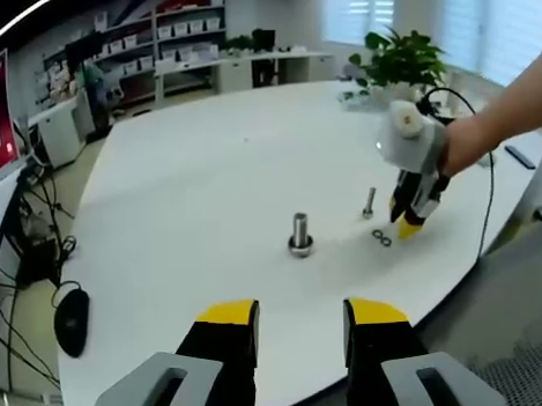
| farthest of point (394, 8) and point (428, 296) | point (394, 8) |
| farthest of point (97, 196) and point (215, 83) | point (215, 83) |
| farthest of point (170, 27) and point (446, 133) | point (170, 27) |
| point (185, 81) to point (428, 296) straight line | 4.91 meters |
